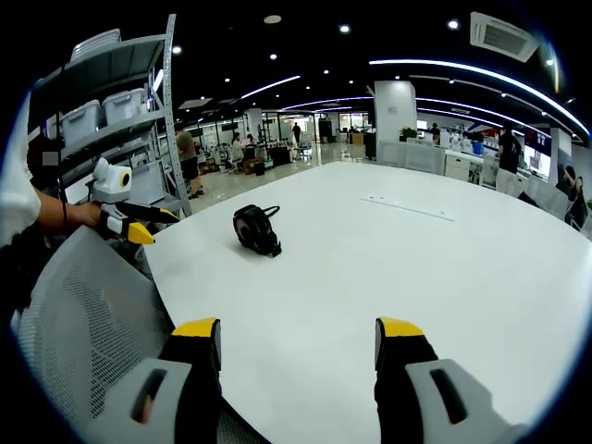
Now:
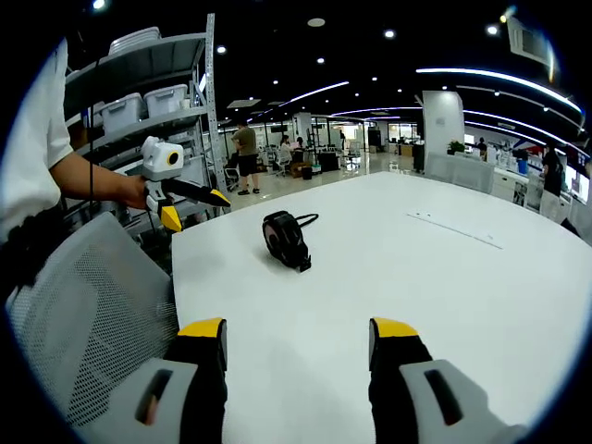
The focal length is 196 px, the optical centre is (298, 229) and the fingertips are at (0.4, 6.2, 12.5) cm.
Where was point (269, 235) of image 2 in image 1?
[241, 227]
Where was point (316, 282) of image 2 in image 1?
[289, 268]
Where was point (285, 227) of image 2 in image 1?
[255, 218]
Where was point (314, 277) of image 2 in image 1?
[286, 264]
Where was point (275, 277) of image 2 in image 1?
[250, 266]
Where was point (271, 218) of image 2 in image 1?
[241, 212]
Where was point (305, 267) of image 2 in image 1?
[277, 253]
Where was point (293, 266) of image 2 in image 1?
[265, 253]
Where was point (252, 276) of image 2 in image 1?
[230, 266]
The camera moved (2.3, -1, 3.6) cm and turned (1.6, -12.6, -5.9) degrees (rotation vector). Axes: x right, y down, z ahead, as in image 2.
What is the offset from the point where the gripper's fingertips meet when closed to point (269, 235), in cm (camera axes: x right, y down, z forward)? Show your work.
Match in image 1: (241, 227)
Lens distortion: too large to triangulate
Depth by eye ≈ 34.8 cm
Right of the camera = (x − centre x) × depth / focal length = (269 − 298) × 34.8 / 196 = -5.1 cm
Down from the camera = (y − centre y) × depth / focal length = (235 − 229) × 34.8 / 196 = 1.1 cm
From the fingertips = (right, down, depth) − fingertips = (-5.1, 1.1, 34.8) − (0.4, 6.2, 12.5) = (-5.5, -5.1, 22.3) cm
Between the fingers? no
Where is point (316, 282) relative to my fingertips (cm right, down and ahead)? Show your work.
Match in image 1: (289, 268)
Lens distortion: too large to triangulate
Depth by eye ≈ 29.3 cm
Right of the camera ≈ 2.7 cm
Down from the camera ≈ 8.1 cm
From the fingertips = (right, down, depth) − fingertips = (2.7, 8.1, 29.3) − (0.4, 6.2, 12.5) = (2.3, 1.9, 16.8) cm
Between the fingers? no
